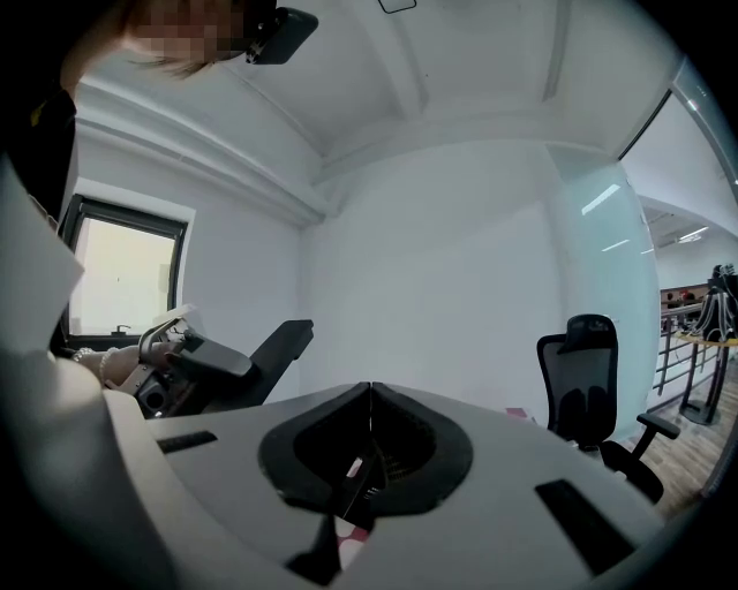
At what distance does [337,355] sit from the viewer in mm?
1469

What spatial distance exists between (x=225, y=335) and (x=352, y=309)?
1014 mm

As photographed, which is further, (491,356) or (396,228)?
(396,228)

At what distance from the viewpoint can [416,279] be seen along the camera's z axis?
122.1cm

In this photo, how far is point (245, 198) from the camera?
1143 mm

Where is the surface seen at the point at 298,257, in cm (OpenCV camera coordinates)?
(-76.2, -38.8, 172.6)

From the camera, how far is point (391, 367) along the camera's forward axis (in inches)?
49.57

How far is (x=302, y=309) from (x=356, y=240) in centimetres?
85.9

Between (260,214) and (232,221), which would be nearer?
(232,221)

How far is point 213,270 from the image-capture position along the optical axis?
1.00m

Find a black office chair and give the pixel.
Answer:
(589, 369)

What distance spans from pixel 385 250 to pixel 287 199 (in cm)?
95.0

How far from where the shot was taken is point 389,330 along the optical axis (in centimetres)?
128.5

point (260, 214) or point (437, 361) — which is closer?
point (437, 361)

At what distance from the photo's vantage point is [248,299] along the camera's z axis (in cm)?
124.5

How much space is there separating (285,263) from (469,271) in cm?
158.8

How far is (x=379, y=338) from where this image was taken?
131.3 cm

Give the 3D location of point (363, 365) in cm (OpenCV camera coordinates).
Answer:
(-5.7, 58.1, 135.5)
